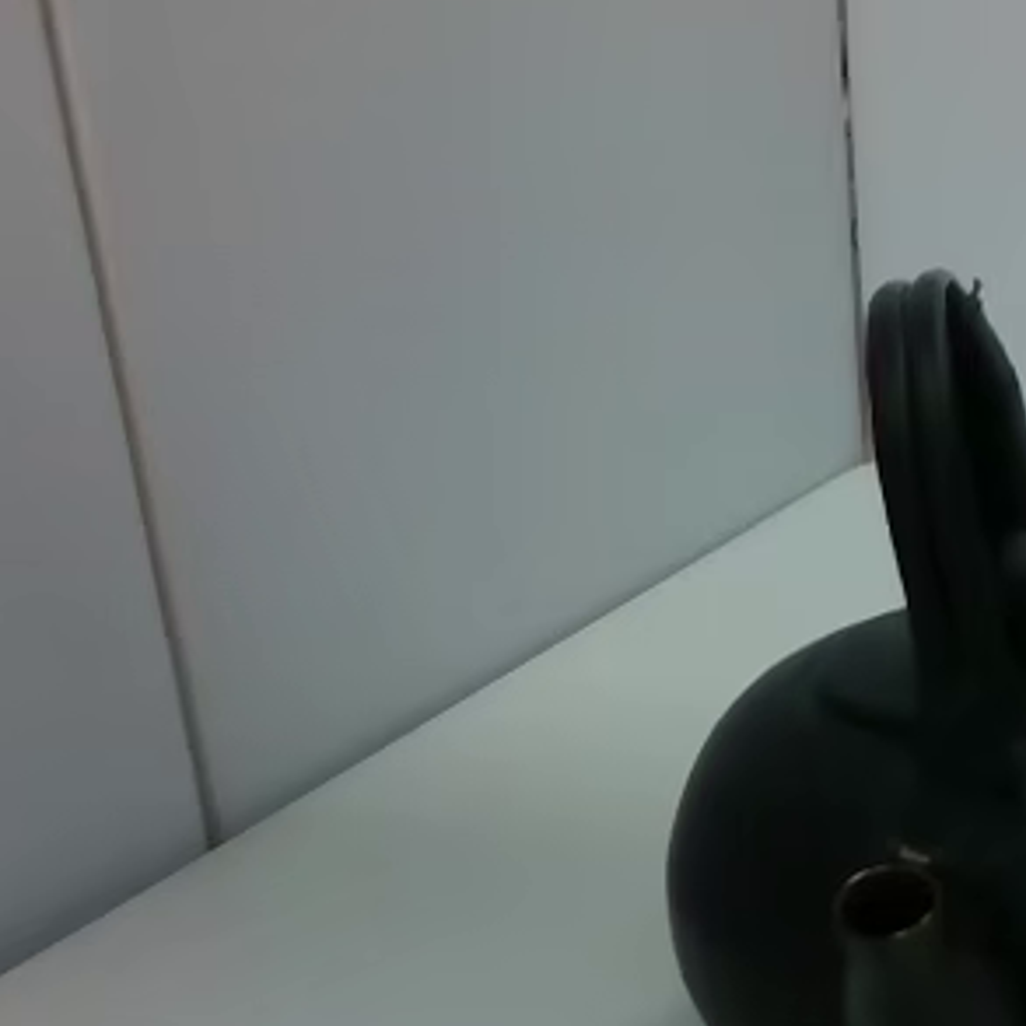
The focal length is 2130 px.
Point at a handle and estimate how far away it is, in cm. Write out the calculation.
Pixel: (957, 463)
Edges: (932, 275), (1011, 748)
Span in the image = √((1011 - 932)² + (748 - 275)²) = 480 px
True span ≈ 7.8 cm
Depth = focal length · true span / span in the image = 2130 · 7.8 / 480 = 34.6 cm
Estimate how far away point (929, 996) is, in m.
0.332
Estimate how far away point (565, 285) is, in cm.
67.4
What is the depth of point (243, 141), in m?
0.548
